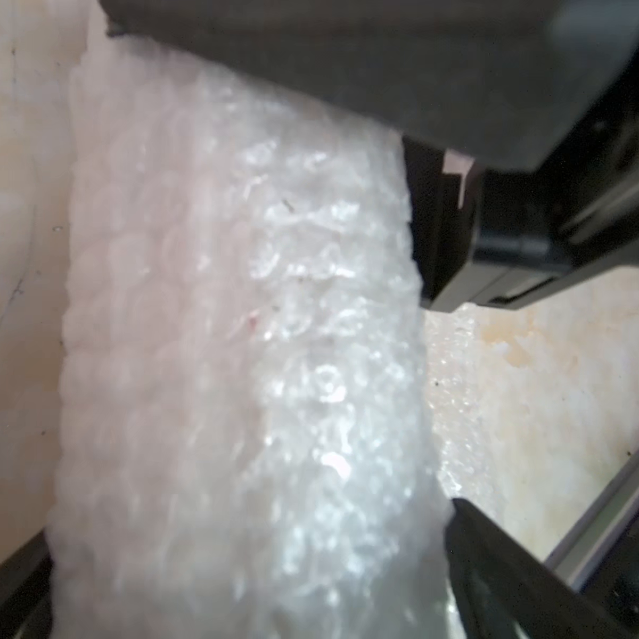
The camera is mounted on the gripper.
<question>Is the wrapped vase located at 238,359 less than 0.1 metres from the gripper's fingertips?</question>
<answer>Yes.</answer>
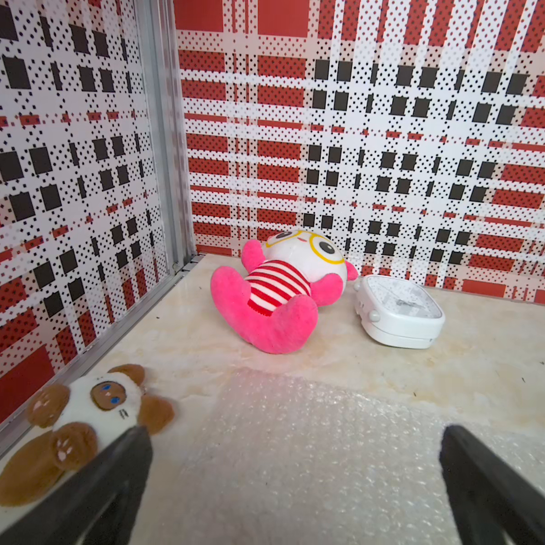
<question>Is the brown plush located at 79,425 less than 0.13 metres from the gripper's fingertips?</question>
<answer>No.</answer>
